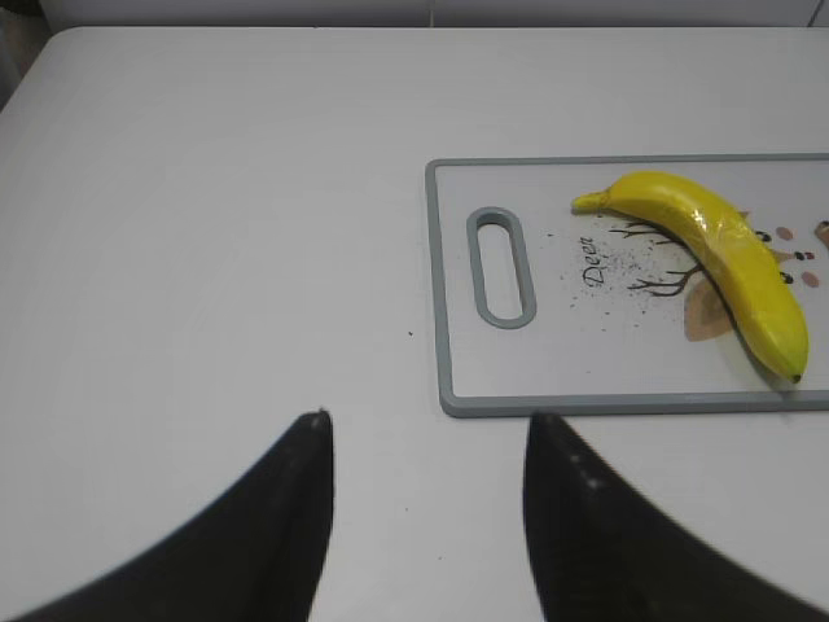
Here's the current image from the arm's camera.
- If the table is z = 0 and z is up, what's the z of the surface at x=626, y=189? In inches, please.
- 1.1 inches.
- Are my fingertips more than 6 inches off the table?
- Yes.
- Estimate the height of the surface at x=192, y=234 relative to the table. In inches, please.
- 0.0 inches.
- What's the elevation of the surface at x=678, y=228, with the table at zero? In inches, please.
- 0.8 inches.
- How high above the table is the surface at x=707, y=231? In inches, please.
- 1.3 inches.
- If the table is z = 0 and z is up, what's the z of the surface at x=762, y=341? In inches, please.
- 1.0 inches.
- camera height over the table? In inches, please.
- 13.1 inches.
